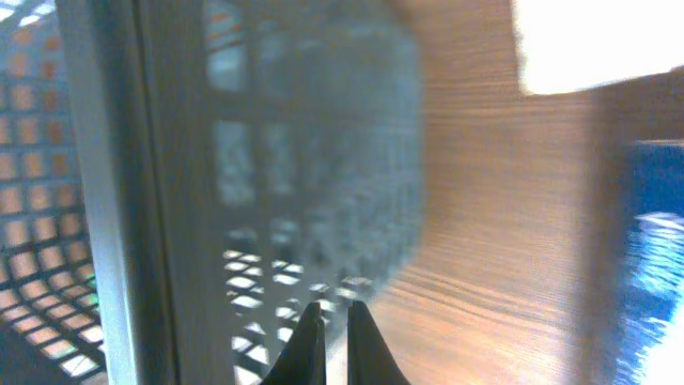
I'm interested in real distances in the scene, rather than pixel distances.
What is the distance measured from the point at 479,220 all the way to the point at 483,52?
0.138 meters

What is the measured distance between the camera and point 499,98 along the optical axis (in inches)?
10.85

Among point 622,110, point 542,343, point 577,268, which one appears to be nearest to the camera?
point 622,110

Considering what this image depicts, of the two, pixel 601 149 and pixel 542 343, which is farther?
pixel 542 343

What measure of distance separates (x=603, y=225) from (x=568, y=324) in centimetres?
8.3

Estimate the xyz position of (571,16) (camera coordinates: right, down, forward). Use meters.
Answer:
(0.159, -0.120, 0.236)

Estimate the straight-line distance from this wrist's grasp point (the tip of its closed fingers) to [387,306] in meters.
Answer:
0.282

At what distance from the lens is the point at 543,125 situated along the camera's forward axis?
0.856ft

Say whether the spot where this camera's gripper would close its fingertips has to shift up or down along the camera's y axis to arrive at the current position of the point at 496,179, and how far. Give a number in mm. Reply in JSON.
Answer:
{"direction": "up", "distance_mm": 45}

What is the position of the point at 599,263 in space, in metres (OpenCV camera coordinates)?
(0.192, 0.053, 0.253)

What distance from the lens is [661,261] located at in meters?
0.189

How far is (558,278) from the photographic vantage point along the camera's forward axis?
269 millimetres

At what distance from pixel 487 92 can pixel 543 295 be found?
169mm

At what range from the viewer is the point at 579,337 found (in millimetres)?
265

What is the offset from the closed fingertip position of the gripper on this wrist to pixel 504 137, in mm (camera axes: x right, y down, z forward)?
(133, -78, 182)

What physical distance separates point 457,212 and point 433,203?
0.023 meters

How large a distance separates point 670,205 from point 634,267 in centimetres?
3.9

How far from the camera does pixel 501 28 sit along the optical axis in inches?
10.56

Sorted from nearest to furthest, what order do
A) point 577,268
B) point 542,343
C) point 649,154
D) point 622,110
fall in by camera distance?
1. point 649,154
2. point 622,110
3. point 577,268
4. point 542,343

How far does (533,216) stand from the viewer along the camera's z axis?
10.74 inches

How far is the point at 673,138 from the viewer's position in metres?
0.222

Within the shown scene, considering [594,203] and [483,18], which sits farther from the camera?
[483,18]

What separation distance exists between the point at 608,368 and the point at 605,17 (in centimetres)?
24.9

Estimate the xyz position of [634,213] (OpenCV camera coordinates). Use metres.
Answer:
(0.168, 0.013, 0.195)

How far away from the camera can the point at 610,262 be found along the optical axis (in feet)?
0.816

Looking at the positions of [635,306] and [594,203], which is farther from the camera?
[594,203]
